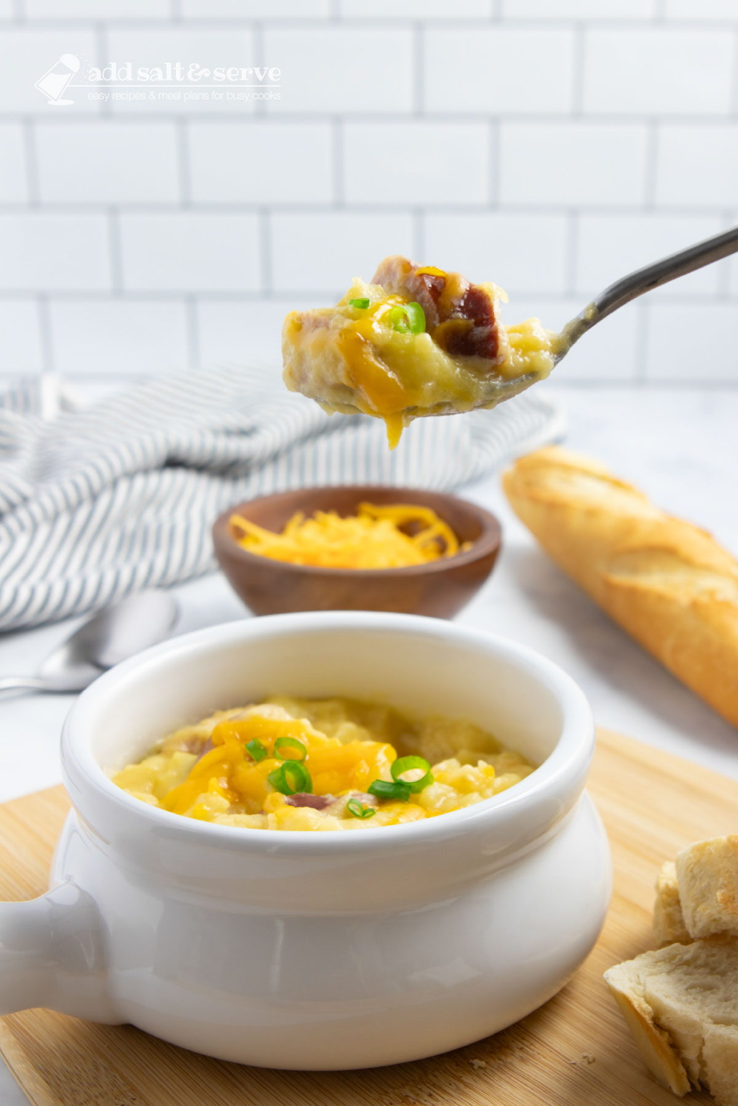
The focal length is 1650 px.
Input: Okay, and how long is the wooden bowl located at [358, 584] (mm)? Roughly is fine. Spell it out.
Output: Ninety-six millimetres.
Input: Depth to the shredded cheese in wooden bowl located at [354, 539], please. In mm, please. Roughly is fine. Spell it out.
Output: Five hundred ninety-six millimetres.
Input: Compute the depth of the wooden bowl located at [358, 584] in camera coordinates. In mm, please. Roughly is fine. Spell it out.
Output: Five hundred fifty-four millimetres.
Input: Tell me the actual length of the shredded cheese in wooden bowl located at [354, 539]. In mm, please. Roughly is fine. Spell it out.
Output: Eighty-six millimetres.
